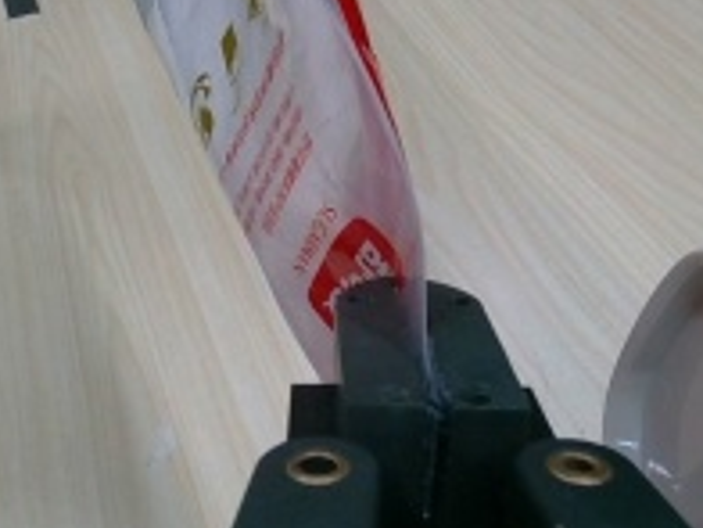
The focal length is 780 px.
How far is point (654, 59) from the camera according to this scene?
478mm

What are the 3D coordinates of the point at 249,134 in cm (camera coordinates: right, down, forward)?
(-1.9, -2.4, 14.7)

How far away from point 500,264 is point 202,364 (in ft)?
0.481

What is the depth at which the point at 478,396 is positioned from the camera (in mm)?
83

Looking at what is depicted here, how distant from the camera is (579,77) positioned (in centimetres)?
46.7

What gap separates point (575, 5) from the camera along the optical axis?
1.694ft

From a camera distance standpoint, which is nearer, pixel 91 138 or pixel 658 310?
pixel 658 310

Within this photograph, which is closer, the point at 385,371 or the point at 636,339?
the point at 385,371

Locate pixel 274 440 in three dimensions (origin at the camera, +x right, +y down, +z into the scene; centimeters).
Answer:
(-3.1, 7.1, 31.2)

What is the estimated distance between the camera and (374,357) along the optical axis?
91 mm

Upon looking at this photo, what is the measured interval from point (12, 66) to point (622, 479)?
0.498 m

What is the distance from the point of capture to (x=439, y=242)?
38.4 cm

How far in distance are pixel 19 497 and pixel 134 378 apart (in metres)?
0.065

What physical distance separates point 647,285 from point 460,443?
1.018 ft

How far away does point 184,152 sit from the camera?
1.409 feet

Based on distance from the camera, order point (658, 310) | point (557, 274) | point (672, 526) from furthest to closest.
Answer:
point (557, 274), point (658, 310), point (672, 526)

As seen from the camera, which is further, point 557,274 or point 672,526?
point 557,274

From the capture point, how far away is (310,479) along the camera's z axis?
0.238ft

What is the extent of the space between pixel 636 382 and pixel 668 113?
306 millimetres

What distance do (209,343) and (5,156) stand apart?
18.2cm

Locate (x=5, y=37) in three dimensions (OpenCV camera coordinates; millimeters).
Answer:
(-226, -147, 507)

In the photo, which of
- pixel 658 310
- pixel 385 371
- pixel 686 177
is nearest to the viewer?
pixel 385 371

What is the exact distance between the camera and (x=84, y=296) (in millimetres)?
364
